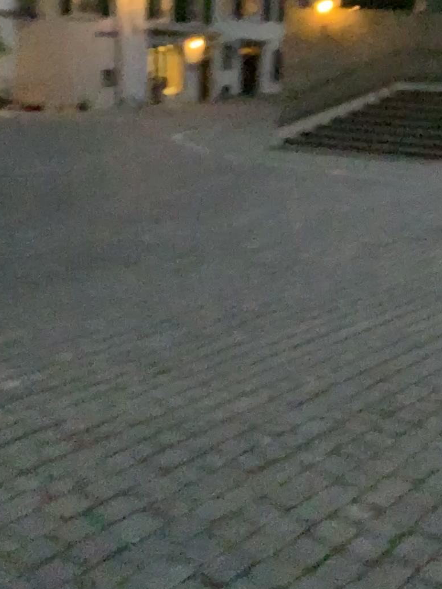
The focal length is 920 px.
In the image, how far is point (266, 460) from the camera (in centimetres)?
338

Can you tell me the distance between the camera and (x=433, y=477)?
323 centimetres

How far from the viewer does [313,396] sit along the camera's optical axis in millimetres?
4084

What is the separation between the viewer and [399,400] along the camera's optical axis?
4.03 meters

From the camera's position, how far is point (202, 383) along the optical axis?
4250 mm

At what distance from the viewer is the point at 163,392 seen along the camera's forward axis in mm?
4124

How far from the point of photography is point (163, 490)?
123 inches

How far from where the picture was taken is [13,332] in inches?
197

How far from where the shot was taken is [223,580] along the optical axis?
2564mm

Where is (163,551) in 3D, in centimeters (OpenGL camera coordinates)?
(-16, -74, -273)
